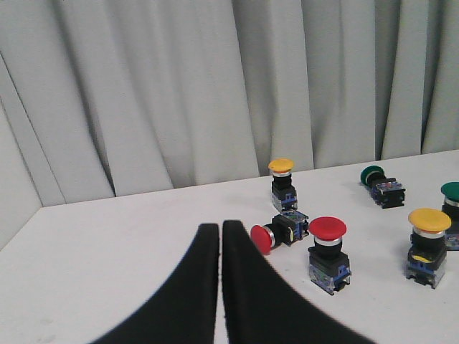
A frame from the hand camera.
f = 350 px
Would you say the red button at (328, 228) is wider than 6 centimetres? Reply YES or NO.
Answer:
NO
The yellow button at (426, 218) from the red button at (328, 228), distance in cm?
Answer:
9.7 centimetres
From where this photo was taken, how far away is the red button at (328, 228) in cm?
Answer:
36.1 centimetres
